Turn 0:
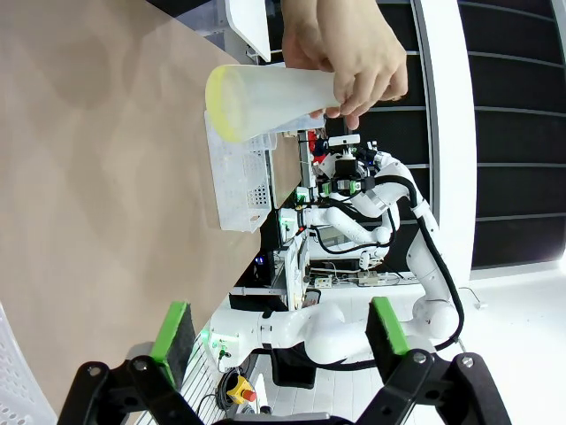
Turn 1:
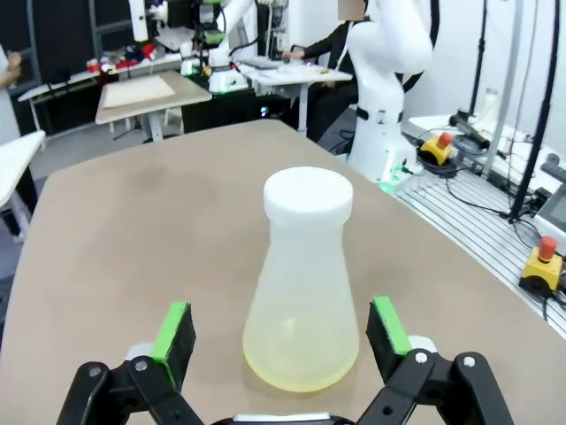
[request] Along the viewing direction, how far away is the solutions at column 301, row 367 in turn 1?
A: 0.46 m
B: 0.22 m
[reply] B
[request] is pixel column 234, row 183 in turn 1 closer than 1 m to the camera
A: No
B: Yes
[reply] B
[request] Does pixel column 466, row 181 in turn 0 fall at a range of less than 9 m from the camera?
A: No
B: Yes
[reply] B
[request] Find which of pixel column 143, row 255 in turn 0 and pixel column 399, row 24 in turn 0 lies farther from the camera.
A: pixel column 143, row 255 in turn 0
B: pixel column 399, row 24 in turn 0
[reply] B
